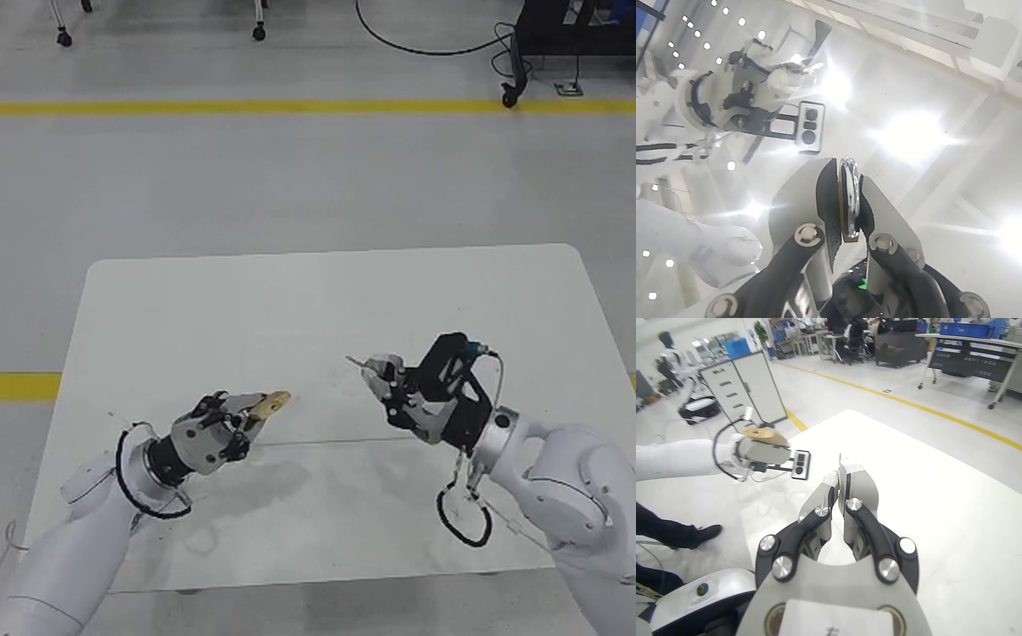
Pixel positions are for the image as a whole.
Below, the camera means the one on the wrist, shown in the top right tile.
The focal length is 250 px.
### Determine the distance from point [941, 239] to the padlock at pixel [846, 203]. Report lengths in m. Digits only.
4.18

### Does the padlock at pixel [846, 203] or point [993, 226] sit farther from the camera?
point [993, 226]

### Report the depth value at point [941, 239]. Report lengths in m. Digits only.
3.68

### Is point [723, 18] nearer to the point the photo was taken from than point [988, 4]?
nope

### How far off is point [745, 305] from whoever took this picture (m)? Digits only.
0.07

